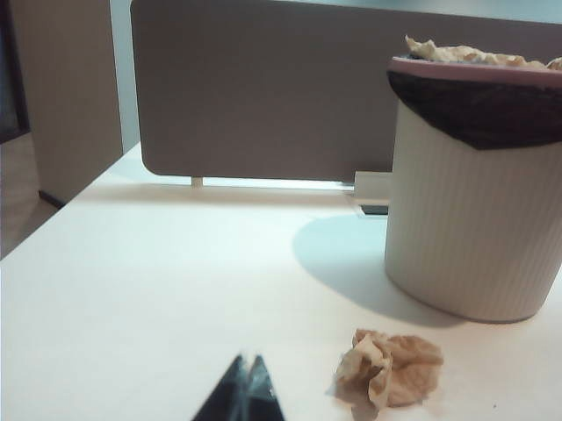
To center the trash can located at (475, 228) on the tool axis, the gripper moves 0.192 m to the right and 0.128 m down.
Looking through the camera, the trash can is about 0.398 m away.
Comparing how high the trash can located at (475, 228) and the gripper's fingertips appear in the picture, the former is higher.
